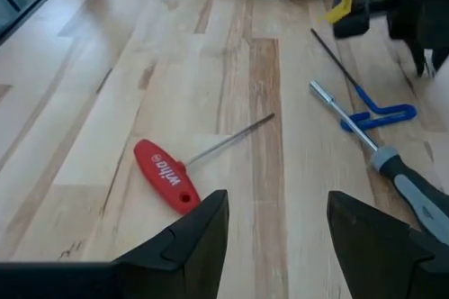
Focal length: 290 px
**Question:** Advance the TCP 230 mm along its approach direction: would it remain short of the slim red tool handle? (yes/no)
**Answer:** No.

**Question:** Left or right: which way must the jaws travel to line up with the slim red tool handle? Answer in a sentence.
**Answer:** With respect to the fingers, the slim red tool handle is located on the left.

